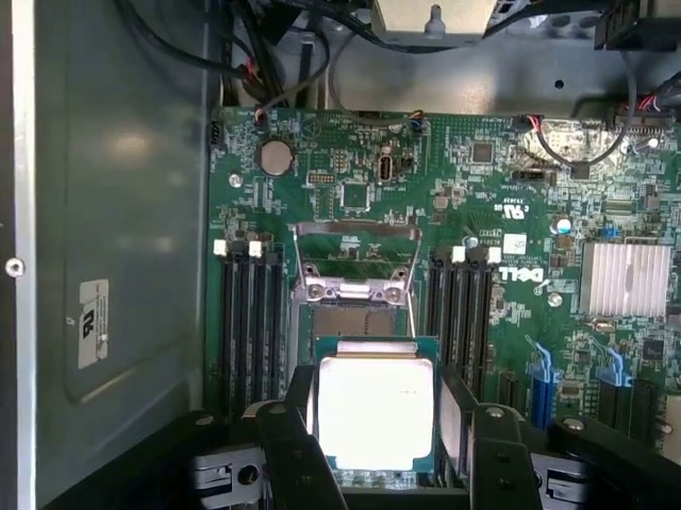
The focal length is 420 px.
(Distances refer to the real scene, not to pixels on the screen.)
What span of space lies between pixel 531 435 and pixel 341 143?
0.190 meters

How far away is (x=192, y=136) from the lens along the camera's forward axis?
0.755 ft

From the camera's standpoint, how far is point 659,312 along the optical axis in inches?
9.39

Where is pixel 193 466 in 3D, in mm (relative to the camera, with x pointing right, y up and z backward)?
(-32, -46, -91)

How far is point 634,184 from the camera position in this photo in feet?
0.796

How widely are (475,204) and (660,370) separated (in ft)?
0.495

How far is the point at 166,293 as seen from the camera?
0.208 metres

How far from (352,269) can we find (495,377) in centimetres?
10.9

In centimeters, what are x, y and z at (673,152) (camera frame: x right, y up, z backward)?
(19.3, 6.2, -24.0)

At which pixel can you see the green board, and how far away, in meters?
[512,171], 0.245 meters

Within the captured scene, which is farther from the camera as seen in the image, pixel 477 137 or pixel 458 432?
pixel 477 137

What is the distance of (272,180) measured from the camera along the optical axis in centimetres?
25.1

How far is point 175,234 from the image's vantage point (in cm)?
21.5

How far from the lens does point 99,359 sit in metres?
0.154

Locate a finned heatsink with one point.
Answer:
(627, 277)

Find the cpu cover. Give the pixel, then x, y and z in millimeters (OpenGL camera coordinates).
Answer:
(356, 288), at (10, -17, -246)

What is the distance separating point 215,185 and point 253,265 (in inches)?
2.11

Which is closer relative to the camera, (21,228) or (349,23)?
(21,228)

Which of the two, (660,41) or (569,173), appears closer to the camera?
(660,41)

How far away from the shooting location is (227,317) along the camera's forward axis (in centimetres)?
25.1
